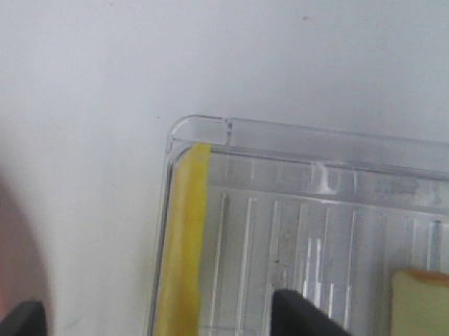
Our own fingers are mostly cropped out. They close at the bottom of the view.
> How far forward of the tool tip is the yellow cheese slice, along the tool axis (cm)?
Approx. 2.0 cm
> What is the lateral distance, with direction, from the gripper tips to the yellow cheese slice (cm)?
0.8 cm right
